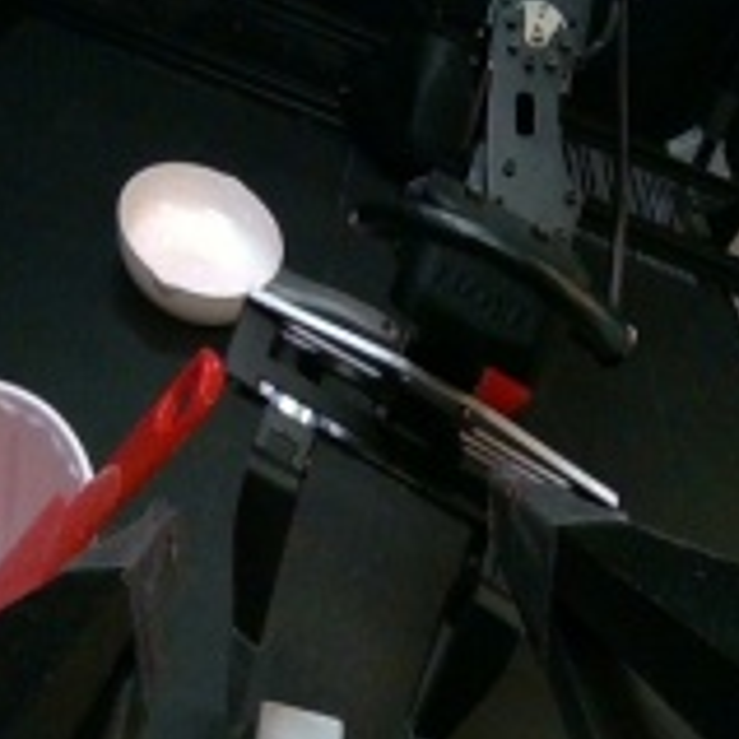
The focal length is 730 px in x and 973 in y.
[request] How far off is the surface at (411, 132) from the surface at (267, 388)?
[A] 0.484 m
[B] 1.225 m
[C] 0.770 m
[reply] A
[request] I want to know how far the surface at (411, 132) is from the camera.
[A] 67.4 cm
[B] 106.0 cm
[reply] A
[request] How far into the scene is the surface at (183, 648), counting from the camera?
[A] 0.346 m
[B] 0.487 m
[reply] A
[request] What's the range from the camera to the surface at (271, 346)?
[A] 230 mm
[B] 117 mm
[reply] A
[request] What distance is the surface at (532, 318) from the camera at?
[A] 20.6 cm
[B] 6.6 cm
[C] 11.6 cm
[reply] A
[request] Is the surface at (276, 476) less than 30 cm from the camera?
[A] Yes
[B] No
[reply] A
